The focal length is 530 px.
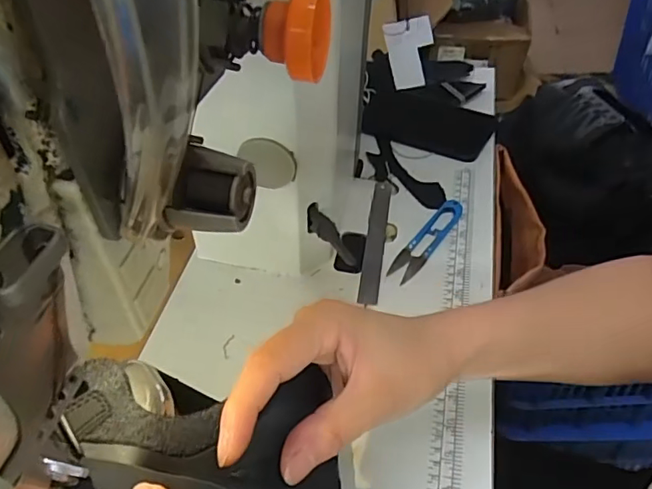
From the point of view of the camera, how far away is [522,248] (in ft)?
2.02

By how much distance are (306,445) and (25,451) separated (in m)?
0.12

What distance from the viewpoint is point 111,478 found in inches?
8.20

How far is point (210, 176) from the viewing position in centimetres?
13.3

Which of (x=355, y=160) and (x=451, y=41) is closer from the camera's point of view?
(x=355, y=160)

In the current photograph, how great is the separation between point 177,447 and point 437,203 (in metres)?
0.40

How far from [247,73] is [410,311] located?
25.0 centimetres

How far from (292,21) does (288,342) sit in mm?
147

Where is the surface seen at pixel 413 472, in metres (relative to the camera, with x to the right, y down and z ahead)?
(0.063, 0.163, 0.379)

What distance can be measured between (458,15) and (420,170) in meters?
1.16

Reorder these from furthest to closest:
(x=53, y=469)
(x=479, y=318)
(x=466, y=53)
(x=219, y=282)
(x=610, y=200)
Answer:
(x=466, y=53), (x=610, y=200), (x=219, y=282), (x=479, y=318), (x=53, y=469)

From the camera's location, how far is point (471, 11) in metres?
1.58

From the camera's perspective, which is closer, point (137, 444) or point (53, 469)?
point (53, 469)

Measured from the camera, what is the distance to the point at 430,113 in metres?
0.68

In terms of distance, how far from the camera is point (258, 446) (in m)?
0.24

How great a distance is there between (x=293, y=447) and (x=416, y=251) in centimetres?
31.6

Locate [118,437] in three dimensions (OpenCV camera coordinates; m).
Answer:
(-0.087, 0.081, 0.222)

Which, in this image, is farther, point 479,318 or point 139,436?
point 479,318

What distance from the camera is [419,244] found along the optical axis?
1.723ft

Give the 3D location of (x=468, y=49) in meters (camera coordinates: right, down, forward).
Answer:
(0.415, -0.568, 1.538)

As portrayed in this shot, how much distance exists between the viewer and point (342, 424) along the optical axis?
242mm

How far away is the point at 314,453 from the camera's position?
9.24 inches

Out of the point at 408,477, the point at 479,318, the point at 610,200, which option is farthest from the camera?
the point at 610,200
